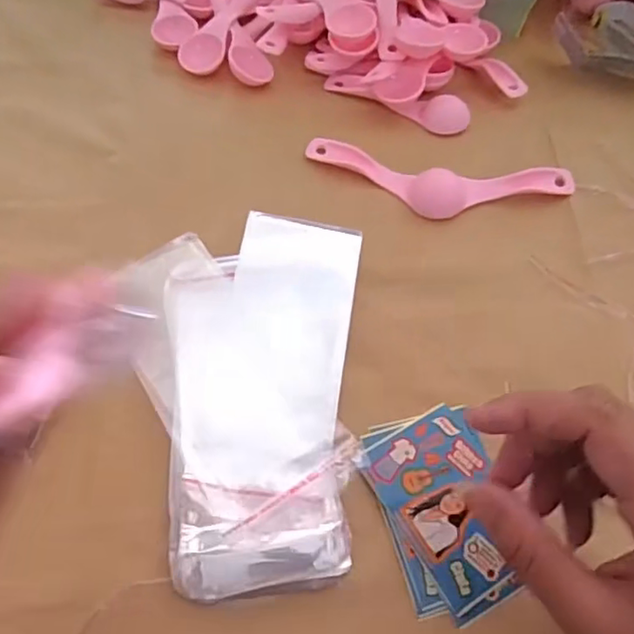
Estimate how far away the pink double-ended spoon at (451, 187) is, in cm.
40.7
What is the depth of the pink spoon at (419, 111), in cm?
44.1
